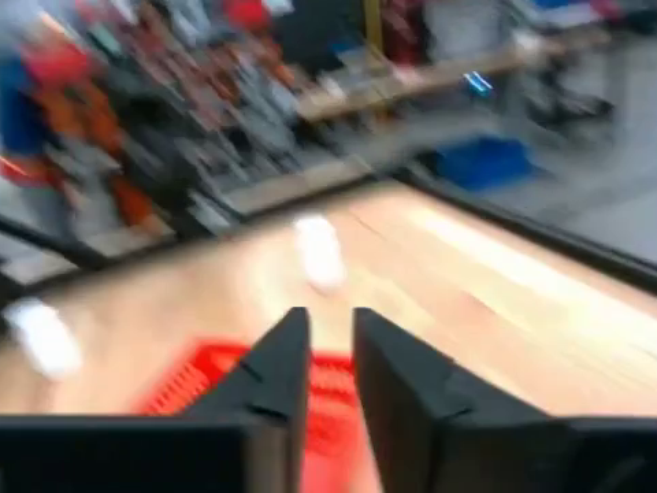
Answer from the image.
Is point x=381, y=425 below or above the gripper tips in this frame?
below
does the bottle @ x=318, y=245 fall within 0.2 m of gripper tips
no
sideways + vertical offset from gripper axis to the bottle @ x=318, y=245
right 0.026 m, down 0.111 m
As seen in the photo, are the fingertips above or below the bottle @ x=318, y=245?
below
